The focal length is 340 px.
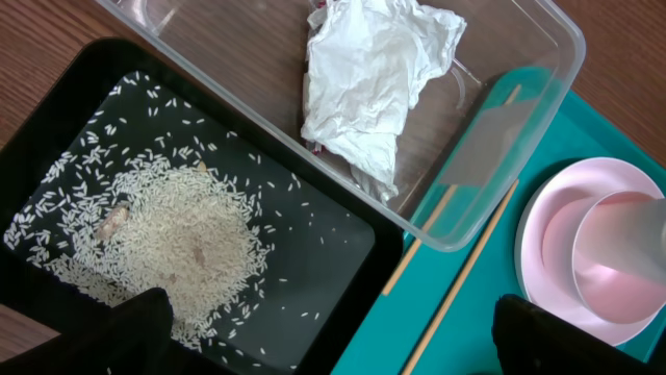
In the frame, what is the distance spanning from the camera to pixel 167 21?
0.889 ft

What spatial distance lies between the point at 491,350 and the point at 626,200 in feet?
0.602

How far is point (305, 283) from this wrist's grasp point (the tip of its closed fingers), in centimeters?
20.1

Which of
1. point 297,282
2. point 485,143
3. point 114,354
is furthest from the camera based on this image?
point 297,282

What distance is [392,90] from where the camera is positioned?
24.0cm

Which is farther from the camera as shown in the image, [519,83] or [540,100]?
[519,83]

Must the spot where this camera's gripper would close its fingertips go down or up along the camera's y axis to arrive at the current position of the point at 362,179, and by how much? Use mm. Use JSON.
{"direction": "up", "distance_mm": 40}

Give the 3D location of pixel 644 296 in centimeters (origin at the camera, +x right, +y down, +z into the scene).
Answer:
(30.2, 10.6, 32.7)

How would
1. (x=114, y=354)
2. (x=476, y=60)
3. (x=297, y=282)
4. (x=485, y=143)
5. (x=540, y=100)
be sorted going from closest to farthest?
(x=114, y=354)
(x=540, y=100)
(x=485, y=143)
(x=297, y=282)
(x=476, y=60)

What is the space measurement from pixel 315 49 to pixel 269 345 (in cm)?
23.9

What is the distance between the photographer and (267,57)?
28.6 cm

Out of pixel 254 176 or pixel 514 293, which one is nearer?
pixel 254 176

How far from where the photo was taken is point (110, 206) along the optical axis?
258mm

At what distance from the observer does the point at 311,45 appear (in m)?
0.236

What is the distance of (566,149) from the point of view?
0.344 m

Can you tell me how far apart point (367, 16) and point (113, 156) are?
0.739ft

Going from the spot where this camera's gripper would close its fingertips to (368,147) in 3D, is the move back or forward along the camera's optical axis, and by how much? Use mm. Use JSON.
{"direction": "forward", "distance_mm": 138}

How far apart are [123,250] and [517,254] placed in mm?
348

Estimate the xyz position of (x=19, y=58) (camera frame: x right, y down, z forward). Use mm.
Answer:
(-239, -97, 252)

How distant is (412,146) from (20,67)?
0.318 m

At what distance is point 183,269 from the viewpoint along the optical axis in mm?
267

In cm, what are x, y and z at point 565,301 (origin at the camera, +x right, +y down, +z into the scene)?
(22.8, 11.2, 33.1)

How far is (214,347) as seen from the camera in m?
0.275

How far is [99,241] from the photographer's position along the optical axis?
0.256m

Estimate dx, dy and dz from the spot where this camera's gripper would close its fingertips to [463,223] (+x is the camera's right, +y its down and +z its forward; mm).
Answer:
(84, -11, 123)

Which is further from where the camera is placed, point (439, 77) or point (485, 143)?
point (439, 77)

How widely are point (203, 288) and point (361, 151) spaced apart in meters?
0.168
